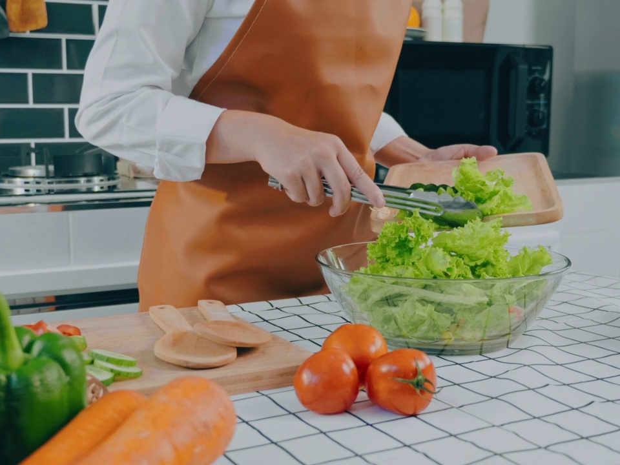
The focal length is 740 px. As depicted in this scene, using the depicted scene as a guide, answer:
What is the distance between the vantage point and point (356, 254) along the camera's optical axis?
110 centimetres

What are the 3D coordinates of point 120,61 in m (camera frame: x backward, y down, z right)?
(-1.06, -0.25, -0.27)

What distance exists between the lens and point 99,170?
202cm

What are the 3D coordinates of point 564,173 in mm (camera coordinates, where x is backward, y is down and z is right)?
(-2622, -208, 895)

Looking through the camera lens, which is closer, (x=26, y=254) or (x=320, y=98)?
(x=320, y=98)

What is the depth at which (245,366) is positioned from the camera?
79 cm

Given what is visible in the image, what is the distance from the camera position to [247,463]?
1.93 feet

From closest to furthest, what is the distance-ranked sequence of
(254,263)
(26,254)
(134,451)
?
(134,451) < (254,263) < (26,254)

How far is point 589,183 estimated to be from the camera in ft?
7.87

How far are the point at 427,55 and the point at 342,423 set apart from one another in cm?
173

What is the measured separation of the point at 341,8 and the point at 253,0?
144 millimetres

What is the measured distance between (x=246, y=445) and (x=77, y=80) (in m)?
1.89

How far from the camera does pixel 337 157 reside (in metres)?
0.93

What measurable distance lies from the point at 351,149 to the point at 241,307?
1.16ft

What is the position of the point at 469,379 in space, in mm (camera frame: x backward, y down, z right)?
(-795, 157, 170)

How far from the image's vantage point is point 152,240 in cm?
131

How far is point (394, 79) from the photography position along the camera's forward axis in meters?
2.21

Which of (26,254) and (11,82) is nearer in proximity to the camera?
(26,254)

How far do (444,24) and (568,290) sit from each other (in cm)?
156

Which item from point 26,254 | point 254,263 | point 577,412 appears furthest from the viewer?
point 26,254

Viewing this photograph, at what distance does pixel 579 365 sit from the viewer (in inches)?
33.4

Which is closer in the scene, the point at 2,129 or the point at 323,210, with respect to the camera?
the point at 323,210

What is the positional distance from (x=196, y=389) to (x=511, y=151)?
2.03 meters
